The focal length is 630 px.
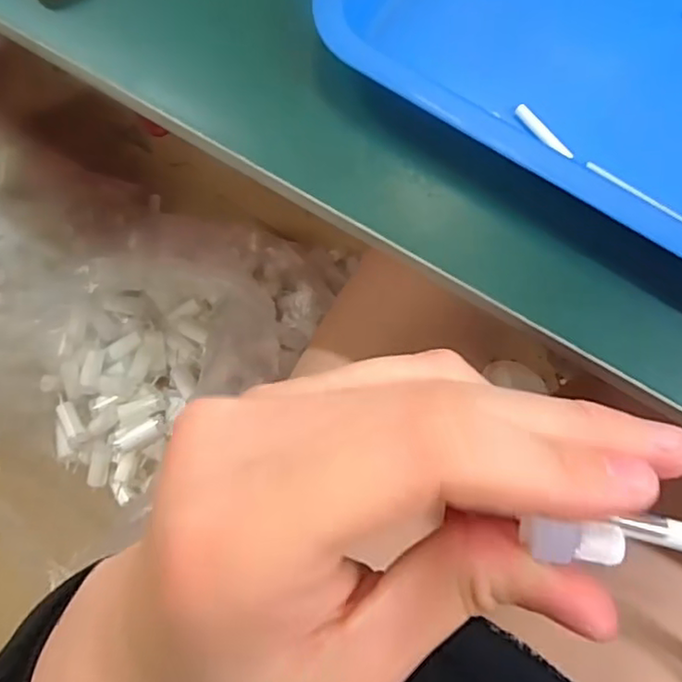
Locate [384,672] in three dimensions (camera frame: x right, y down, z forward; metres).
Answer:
(0.009, 0.061, 0.132)

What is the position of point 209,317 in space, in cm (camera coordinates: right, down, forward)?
(-14.9, -3.4, 72.7)

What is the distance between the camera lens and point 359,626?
0.129 meters

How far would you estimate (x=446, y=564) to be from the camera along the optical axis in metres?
0.126

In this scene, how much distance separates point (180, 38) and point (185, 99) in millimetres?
31

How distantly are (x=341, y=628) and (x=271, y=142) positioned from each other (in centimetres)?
21.9

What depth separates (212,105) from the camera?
28.7cm

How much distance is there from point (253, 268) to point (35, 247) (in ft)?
0.812

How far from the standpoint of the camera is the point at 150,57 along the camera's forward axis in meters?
0.287

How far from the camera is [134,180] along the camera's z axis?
97.0 cm

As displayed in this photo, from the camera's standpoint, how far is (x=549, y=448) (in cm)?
11.0

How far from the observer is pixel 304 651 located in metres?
0.126

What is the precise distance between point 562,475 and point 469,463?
0.054 feet

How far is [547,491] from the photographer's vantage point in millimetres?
106

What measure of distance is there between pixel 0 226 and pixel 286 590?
67.5cm

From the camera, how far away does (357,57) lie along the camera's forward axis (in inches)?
9.20

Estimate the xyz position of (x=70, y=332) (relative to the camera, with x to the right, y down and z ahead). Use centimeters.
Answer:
(-30.6, -1.7, 72.8)
